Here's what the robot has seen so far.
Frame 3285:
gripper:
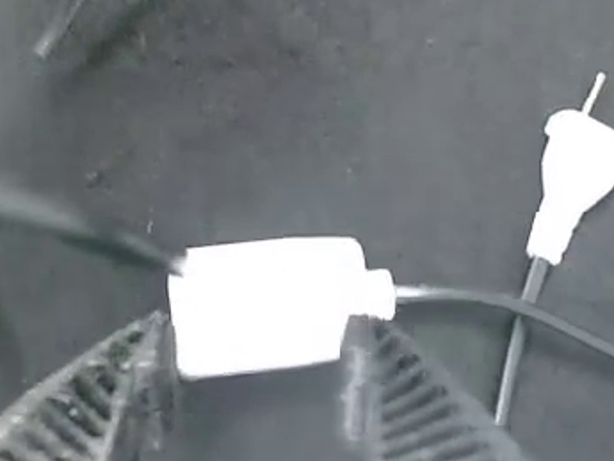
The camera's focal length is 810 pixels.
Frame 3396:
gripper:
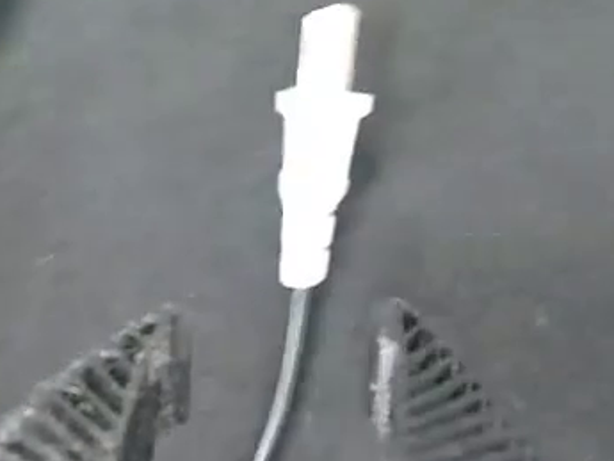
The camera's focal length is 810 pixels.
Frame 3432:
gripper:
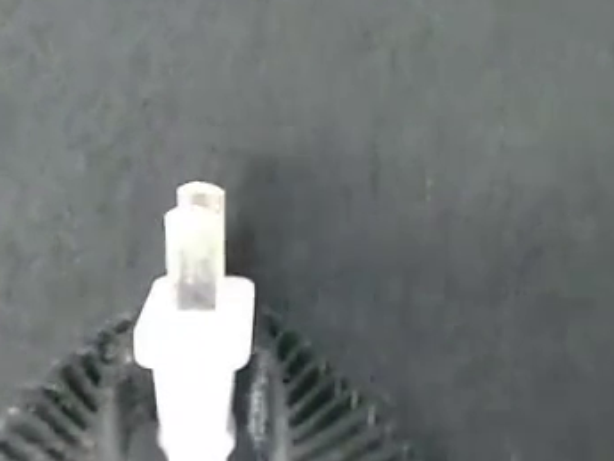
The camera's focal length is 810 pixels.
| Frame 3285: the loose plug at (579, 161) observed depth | 22.2 cm |
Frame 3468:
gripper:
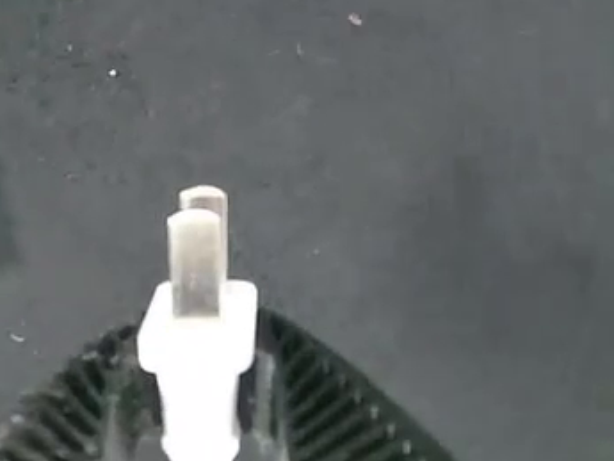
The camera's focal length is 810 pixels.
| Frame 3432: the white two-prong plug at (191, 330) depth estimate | 10.8 cm |
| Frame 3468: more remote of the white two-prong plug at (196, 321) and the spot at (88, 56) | The spot at (88, 56) |
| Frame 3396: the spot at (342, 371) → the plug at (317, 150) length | 4.7 cm |
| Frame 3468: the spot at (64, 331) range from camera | 20.9 cm |
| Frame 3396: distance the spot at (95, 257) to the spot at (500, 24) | 9.6 cm |
